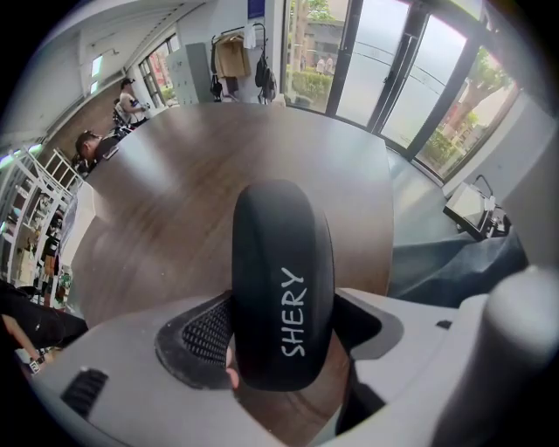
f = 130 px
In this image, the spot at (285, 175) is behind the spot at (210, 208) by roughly 3.6 cm.
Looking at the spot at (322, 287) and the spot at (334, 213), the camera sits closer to the spot at (322, 287).
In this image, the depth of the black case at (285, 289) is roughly 9.0 cm.
